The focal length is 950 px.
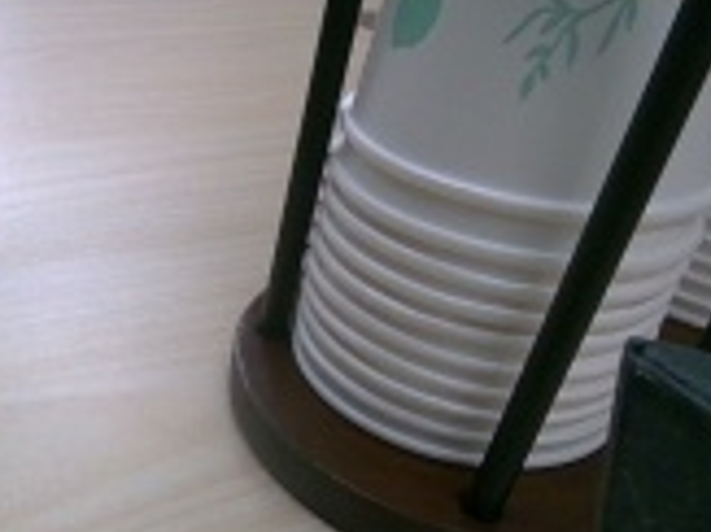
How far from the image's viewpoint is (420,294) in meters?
0.18

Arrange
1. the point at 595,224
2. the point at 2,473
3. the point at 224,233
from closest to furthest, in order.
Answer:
the point at 595,224, the point at 2,473, the point at 224,233

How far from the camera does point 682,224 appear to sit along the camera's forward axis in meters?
0.18

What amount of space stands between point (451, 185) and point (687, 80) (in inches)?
1.65

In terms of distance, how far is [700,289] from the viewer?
25.6cm

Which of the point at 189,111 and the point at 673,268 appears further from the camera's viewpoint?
the point at 189,111

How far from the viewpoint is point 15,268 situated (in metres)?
0.24

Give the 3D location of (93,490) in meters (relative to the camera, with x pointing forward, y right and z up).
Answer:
(0.178, -0.051, -0.044)

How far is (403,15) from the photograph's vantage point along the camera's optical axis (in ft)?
0.57

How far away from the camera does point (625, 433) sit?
0.10m

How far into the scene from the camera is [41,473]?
0.18 meters

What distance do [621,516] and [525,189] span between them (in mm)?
77

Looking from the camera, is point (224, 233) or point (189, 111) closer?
point (224, 233)

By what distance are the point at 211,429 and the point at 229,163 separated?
5.85 inches

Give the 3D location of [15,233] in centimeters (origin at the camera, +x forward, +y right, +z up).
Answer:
(26.2, -9.8, 1.0)

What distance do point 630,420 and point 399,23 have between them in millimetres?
97

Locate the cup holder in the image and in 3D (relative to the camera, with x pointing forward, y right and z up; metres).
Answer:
(416, 486), at (0.181, 0.011, -0.042)

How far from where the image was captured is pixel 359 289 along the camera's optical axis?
184mm
